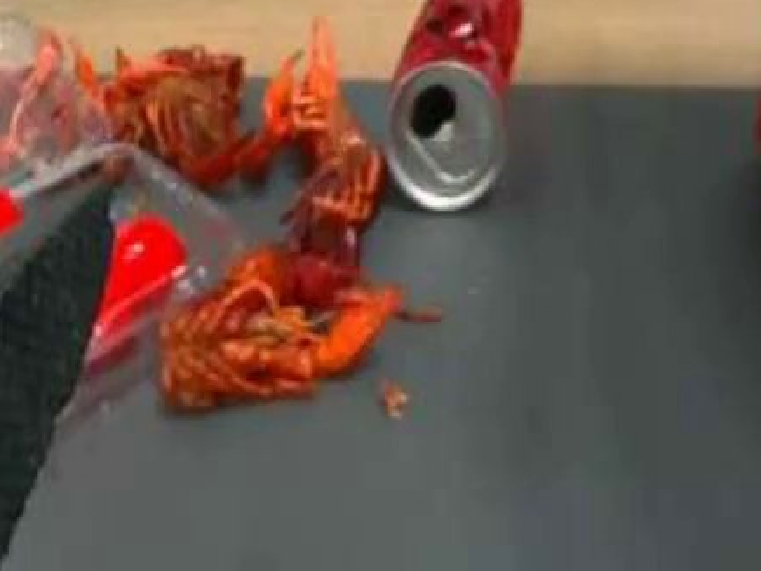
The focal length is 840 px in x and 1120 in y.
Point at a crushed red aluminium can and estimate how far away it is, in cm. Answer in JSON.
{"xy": [446, 140], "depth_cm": 38.5}
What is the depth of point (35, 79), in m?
0.429
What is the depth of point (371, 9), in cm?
58.6
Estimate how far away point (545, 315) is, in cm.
32.9
